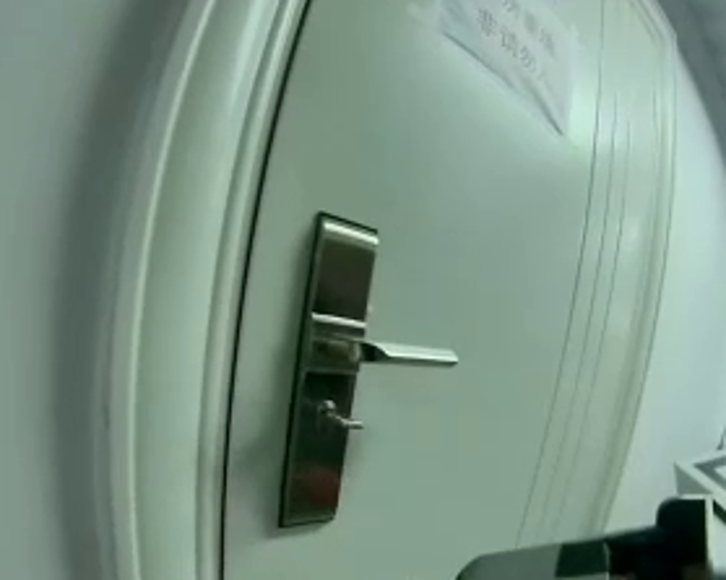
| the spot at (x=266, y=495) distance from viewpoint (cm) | 35.5 |
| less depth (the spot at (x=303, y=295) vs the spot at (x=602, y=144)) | spot at (x=303, y=295) |
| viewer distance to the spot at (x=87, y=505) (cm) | 26.2 |
